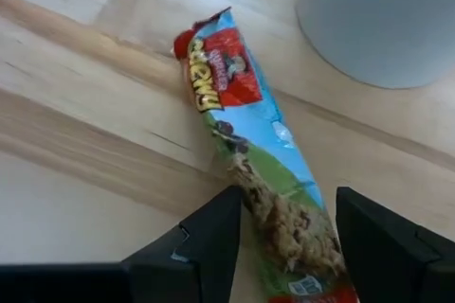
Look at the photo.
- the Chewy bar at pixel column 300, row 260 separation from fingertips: 21 mm
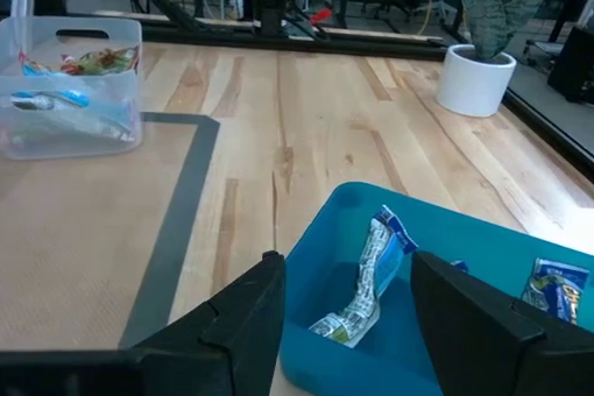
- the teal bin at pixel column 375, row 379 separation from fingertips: 90 mm
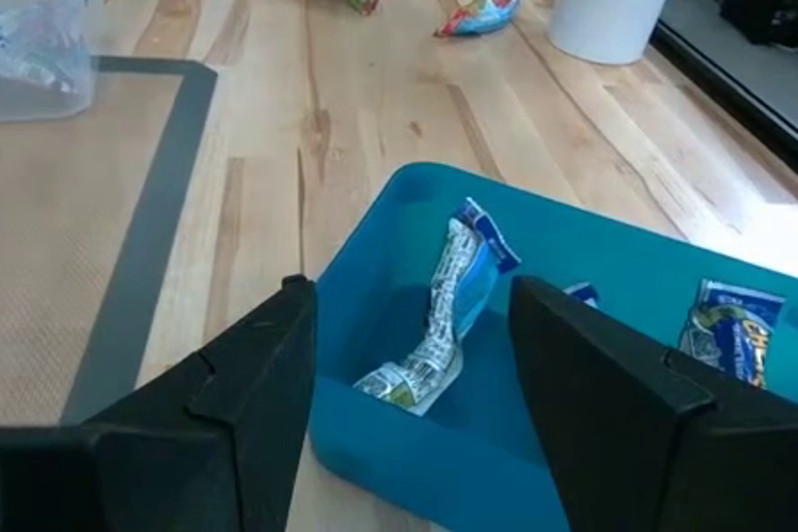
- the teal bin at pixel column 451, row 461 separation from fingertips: 88 mm
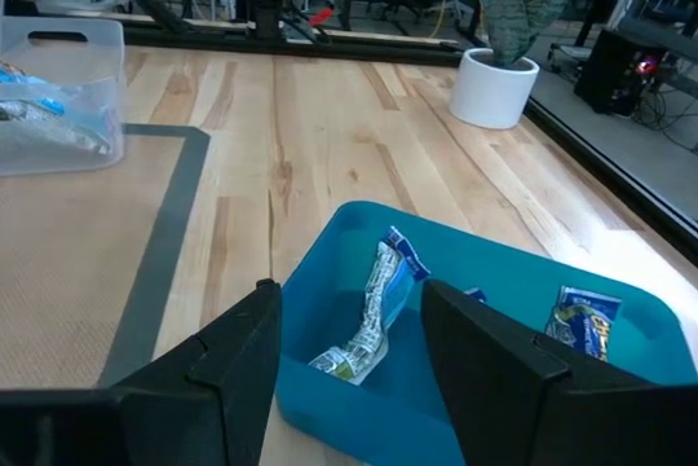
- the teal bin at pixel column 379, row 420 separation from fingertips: 90 mm
